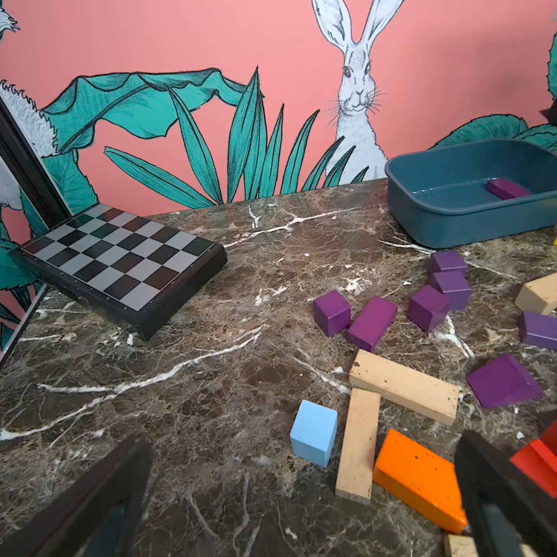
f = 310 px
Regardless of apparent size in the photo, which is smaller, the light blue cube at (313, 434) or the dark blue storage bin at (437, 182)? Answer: light blue cube
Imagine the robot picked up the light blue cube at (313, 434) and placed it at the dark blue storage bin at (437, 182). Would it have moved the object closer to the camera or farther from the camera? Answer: farther
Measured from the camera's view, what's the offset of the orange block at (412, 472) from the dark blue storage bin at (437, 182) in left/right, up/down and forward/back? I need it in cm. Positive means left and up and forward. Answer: (+15.1, -26.3, -30.9)
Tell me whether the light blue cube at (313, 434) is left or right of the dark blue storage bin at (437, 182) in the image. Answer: left
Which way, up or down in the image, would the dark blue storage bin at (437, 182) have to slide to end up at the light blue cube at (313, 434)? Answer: down
